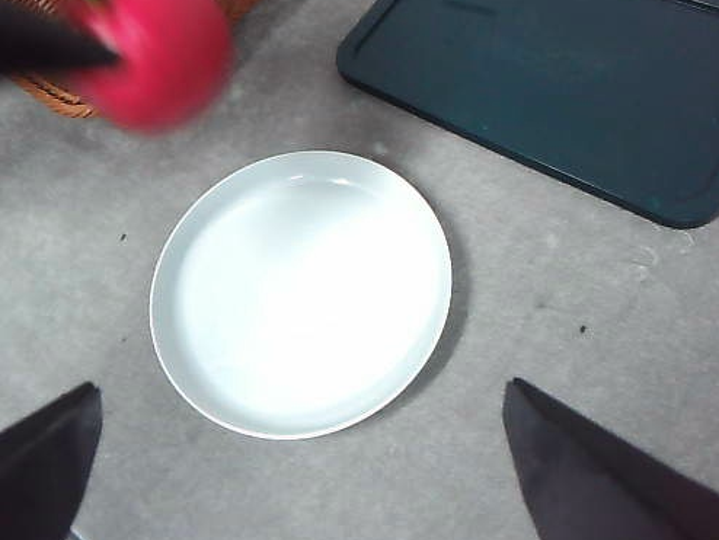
From the wrist camera's point of view, how high or low is the dark tray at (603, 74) relative to the gripper's aim? -> up 2.0 centimeters
Left or right: where is the dark tray relative to the jaws? -> right
Distance from the jaw tips to the dark tray along the approach axis? -> approx. 32.8 centimeters
